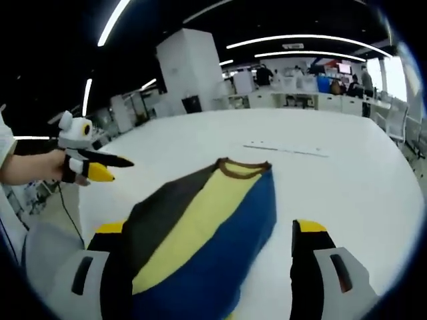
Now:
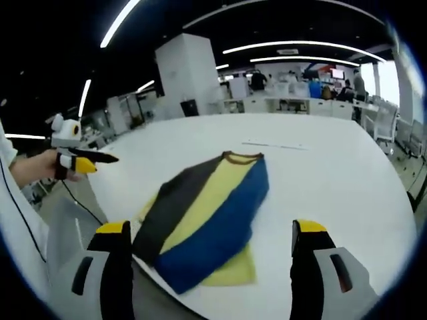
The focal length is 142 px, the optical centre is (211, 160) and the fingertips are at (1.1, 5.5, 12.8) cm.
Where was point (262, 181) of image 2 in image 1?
[268, 199]
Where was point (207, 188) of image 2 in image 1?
[192, 211]
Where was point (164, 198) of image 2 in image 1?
[136, 222]
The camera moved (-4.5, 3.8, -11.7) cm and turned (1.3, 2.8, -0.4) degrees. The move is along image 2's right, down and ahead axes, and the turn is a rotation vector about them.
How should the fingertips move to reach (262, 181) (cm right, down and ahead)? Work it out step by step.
In image 1: (268, 199)
Lens distortion: too large to triangulate
Depth by eye ≈ 33.9 cm
Right of the camera ≈ 13.0 cm
Down from the camera ≈ 5.1 cm
Offset = (right, down, depth) - fingertips = (13.0, 5.1, 33.9) - (1.1, 5.5, 12.8) = (11.9, -0.4, 21.1) cm
Between the fingers? no
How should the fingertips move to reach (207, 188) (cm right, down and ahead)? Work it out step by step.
In image 1: (192, 211)
Lens distortion: too large to triangulate
Depth by eye ≈ 37.1 cm
Right of the camera = (x - centre x) * depth / focal length = (207 - 211) * 37.1 / 142 = -1.0 cm
Down from the camera = (y - centre y) * depth / focal length = (188 - 160) * 37.1 / 142 = 7.3 cm
Offset = (right, down, depth) - fingertips = (-1.0, 7.3, 37.1) - (1.1, 5.5, 12.8) = (-2.1, 1.8, 24.3) cm
Between the fingers? no
